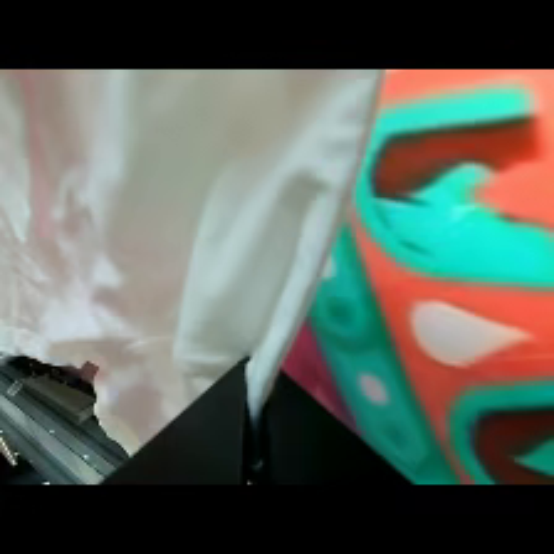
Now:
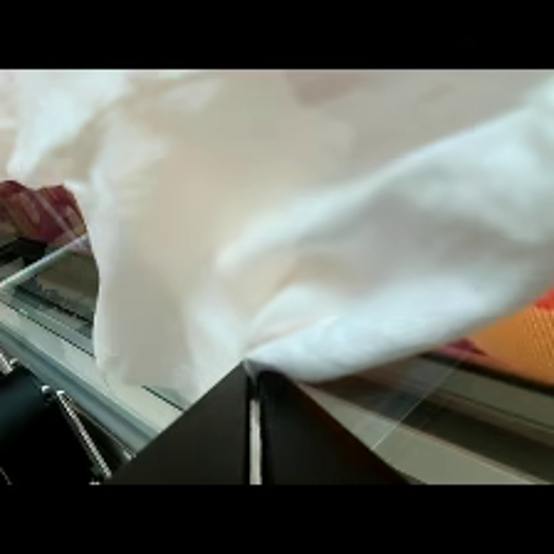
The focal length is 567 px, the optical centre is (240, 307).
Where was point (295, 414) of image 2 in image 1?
on the gripper
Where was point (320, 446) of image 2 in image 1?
on the gripper
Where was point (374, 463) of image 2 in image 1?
on the gripper
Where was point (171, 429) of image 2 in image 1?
on the gripper
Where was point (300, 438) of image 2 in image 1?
on the gripper
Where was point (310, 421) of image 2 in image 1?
on the gripper
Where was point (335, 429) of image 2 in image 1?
on the gripper
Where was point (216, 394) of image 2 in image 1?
on the gripper
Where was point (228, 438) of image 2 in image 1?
on the gripper
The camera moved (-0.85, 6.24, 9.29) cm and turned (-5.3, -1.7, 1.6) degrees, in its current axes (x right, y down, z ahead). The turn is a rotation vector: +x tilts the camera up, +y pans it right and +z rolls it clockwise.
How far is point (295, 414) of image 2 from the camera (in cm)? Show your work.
Same point in image 1: it moves with the camera, so can't triangulate
Depth ≈ 12.7 cm
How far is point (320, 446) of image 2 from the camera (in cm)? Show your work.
Same point in image 1: it moves with the camera, so can't triangulate
Depth ≈ 11.2 cm
